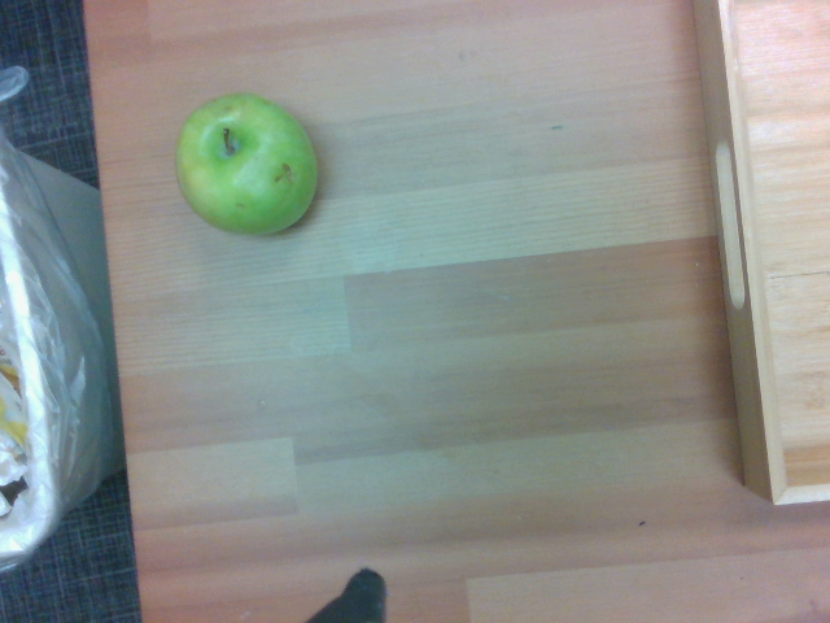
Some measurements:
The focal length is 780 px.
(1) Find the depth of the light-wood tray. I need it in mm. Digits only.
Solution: 416
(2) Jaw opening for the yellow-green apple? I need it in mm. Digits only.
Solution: 70
